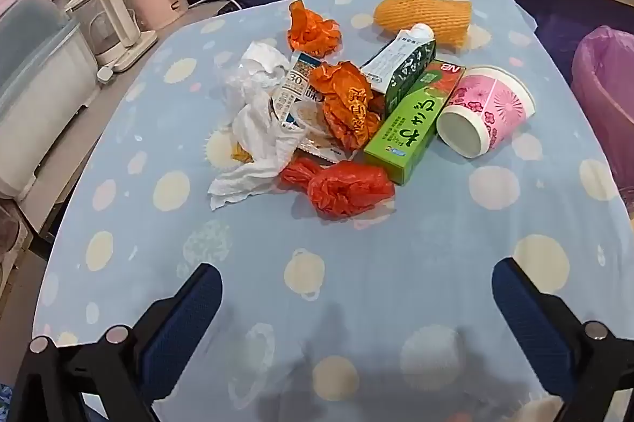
> If the two vertical halves of the frame changed places, would the pink paper cup be found to the left of the centre line?
A. yes
B. no
A. yes
> If the image were rotated a full 360 degrees, which side would the pink paper cup be on, left or right?
A. left
B. right
B. right
